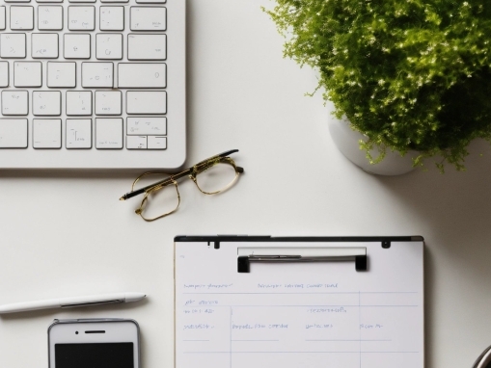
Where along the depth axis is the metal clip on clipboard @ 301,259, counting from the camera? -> Around 63.3 cm
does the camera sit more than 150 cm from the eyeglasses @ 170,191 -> No
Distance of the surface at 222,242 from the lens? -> Around 63.4 cm
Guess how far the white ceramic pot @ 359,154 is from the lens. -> Around 61.4 cm
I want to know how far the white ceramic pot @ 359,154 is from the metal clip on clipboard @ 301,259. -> Around 9.1 cm
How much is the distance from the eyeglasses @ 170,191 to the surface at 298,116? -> Around 11.5 cm
